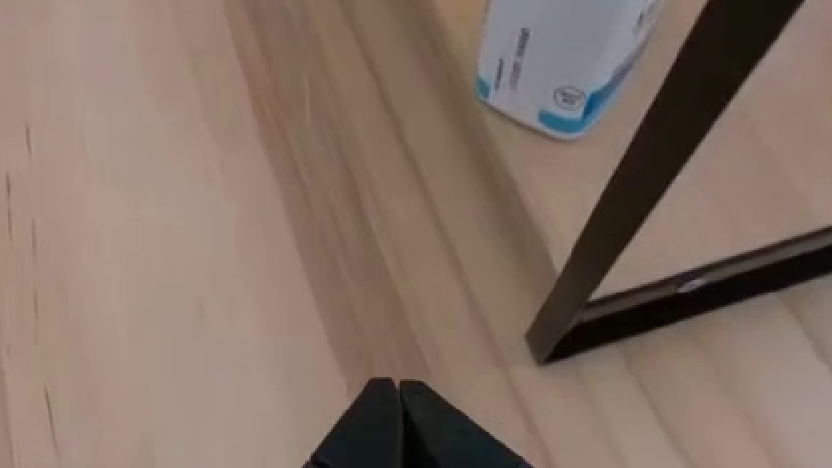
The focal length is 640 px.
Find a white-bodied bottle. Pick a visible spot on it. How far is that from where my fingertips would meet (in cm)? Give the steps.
Where the fingertips would meet: pixel (405, 405), depth ≈ 10.9 cm
White-bodied bottle: pixel (567, 22), depth ≈ 14.7 cm
Ahead = object depth - fingertip depth = 14.7 - 10.9 = 3.8 cm
Right of the fingertips ≈ 4.1 cm
Down from the fingertips ≈ -8.1 cm
Distance = sqrt(ahead^2 + right^2 + down^2) = sqrt(3.8^2 + 4.1^2 + (-8.1)^2) = 9.8 cm
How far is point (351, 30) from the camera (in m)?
0.268
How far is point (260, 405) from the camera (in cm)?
21.2
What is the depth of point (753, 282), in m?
0.208
